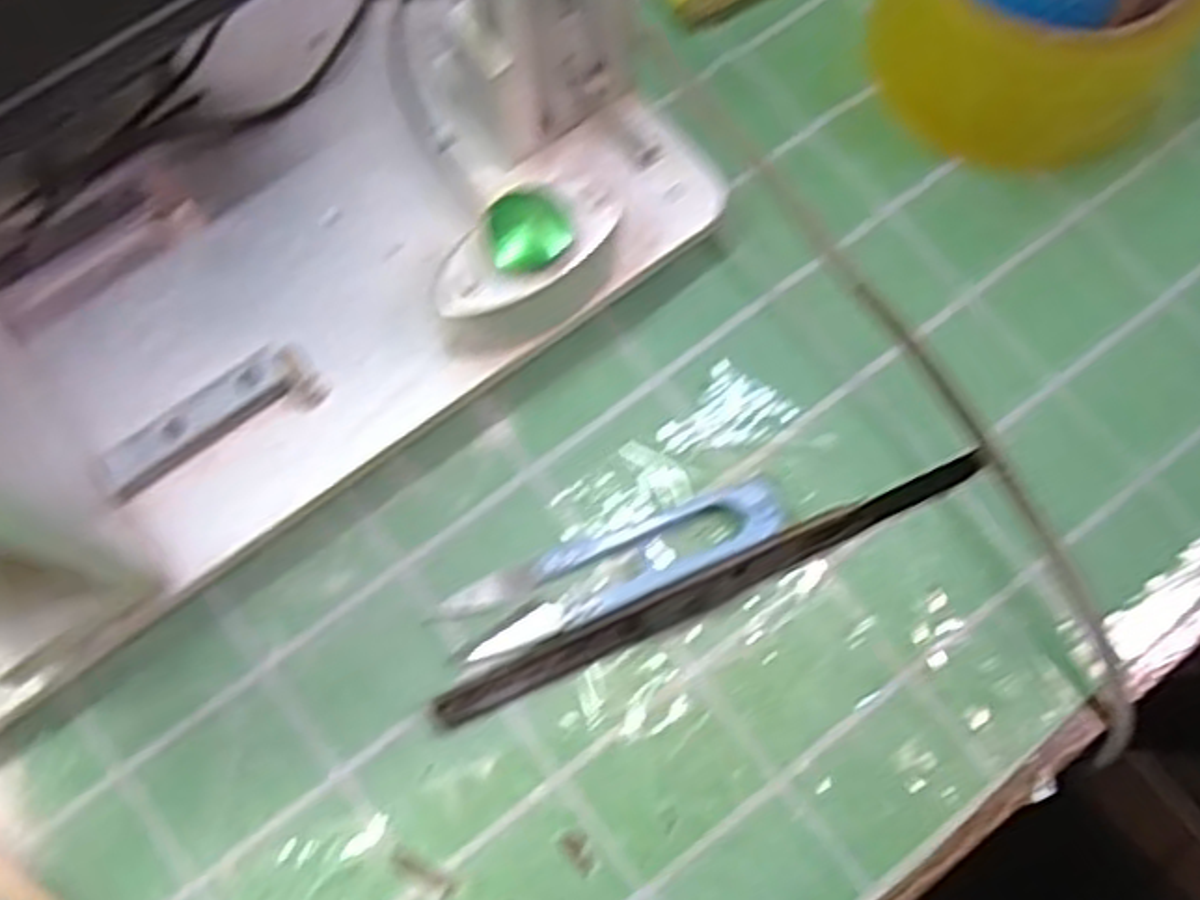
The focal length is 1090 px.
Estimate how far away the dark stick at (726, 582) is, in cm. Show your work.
Edges: (431, 706), (982, 450)
Real size ≈ 17.3 cm
Size in the image = √((982 - 431)² + (706 - 450)²) = 608 px
Distance from the camera = focal length · real size / size in the image = 1090 · 17.3 / 608 = 31.0 cm
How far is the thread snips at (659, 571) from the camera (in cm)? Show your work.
Edges: (438, 618), (773, 486)
Real size ≈ 10.4 cm
Size in the image = √((773 - 438)² + (618 - 486)²) = 360 px
Distance from the camera = focal length · real size / size in the image = 1090 · 10.4 / 360 = 31.5 cm
